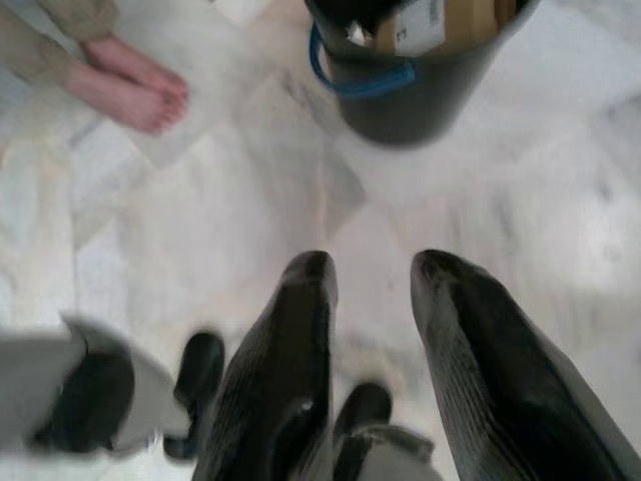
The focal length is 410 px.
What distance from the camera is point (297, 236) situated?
0.718 meters

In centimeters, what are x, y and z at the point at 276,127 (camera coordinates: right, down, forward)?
(-8.1, -20.3, 77.3)

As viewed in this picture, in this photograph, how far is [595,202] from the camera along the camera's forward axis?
679 millimetres

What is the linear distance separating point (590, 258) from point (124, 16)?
1.040 m

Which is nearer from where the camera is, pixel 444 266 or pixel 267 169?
pixel 444 266

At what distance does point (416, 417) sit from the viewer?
24.66 inches

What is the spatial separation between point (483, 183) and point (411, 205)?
130 mm

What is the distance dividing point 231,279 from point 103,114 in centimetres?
44.9

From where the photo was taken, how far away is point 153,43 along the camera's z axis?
864mm

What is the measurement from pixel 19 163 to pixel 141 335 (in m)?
0.460

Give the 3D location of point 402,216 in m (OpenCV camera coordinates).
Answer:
(0.143, -0.031, 0.706)

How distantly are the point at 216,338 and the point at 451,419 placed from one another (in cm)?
58.7

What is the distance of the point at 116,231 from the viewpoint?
2.494 feet

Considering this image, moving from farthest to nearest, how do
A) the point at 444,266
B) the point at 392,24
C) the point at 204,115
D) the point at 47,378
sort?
the point at 204,115
the point at 392,24
the point at 47,378
the point at 444,266

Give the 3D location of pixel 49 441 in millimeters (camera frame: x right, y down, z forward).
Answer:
(-185, 142, 280)

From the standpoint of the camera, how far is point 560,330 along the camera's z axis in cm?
64.5

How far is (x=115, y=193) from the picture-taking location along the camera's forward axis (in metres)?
0.781

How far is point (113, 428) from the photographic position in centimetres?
31.6

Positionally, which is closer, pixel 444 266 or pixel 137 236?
pixel 444 266

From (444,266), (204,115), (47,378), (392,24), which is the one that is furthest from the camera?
(204,115)

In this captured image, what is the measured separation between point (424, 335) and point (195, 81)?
851 mm

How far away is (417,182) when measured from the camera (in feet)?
2.353
